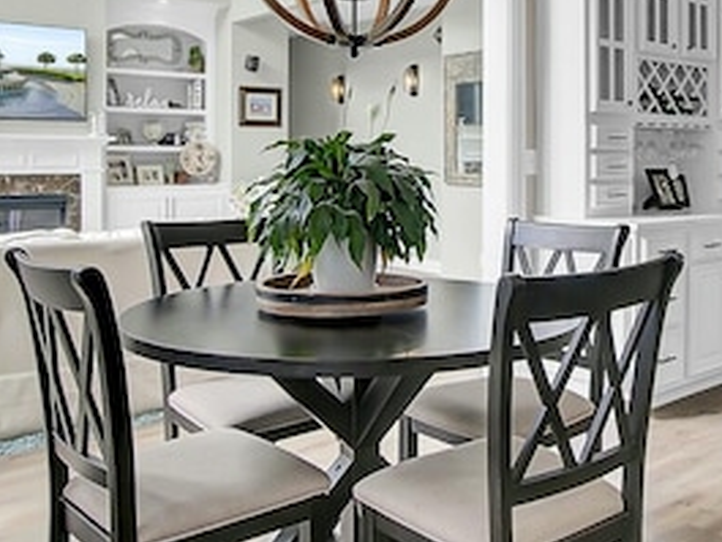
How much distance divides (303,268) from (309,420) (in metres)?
0.45

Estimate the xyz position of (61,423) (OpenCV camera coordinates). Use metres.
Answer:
(-0.60, 0.30, 2.02)

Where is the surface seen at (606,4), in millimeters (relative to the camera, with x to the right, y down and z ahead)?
(1134, -1236, 3997)

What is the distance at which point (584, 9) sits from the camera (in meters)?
3.91

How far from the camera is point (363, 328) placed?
2075 millimetres

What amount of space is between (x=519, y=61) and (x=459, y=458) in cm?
249

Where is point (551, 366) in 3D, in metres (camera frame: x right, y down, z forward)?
(0.83, 0.41, 3.91)

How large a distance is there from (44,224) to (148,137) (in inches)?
50.9

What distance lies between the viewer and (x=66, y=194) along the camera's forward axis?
26.5 feet

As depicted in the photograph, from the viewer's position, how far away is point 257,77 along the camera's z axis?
9.12m

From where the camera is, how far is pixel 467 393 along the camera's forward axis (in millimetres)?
2566

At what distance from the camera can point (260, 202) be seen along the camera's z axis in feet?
7.38

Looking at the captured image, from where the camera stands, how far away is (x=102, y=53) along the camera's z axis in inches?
328

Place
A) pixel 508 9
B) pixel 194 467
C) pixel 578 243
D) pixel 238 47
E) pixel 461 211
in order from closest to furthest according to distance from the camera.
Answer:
pixel 194 467
pixel 578 243
pixel 508 9
pixel 461 211
pixel 238 47

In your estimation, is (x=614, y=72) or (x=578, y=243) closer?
(x=578, y=243)

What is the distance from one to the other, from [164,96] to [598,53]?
580cm

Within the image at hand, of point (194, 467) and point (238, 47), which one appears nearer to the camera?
point (194, 467)

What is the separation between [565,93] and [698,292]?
1.12 meters

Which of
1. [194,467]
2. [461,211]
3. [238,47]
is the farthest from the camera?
[238,47]

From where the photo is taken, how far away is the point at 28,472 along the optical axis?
349cm

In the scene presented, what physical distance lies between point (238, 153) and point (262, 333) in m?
7.21

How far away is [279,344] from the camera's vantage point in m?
1.91
